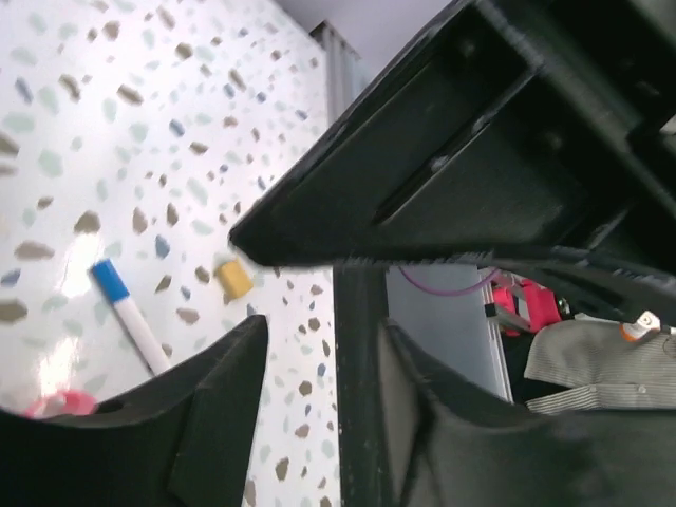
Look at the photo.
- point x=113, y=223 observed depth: 30.8 cm
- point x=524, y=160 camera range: 10.0 cm
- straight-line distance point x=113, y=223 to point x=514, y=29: 30.7 cm
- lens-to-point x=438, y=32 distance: 8.8 cm
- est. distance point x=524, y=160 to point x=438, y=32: 3.6 cm
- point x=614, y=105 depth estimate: 8.9 cm
